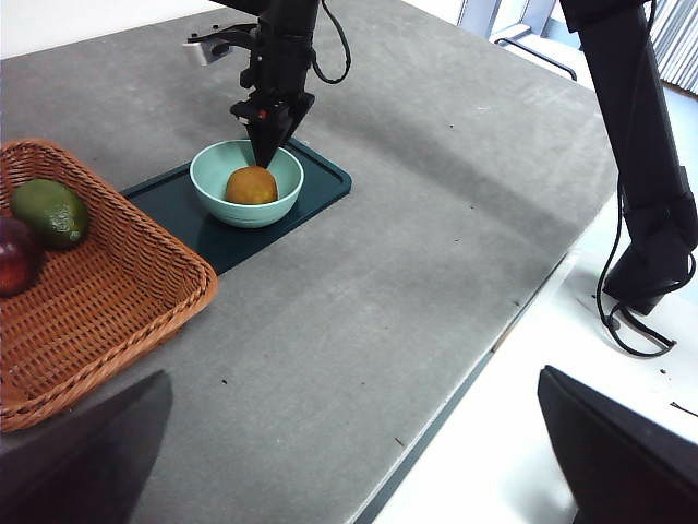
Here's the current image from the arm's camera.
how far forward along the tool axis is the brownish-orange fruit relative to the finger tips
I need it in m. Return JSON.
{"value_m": 0.429}
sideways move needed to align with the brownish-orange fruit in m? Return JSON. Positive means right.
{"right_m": -0.116}
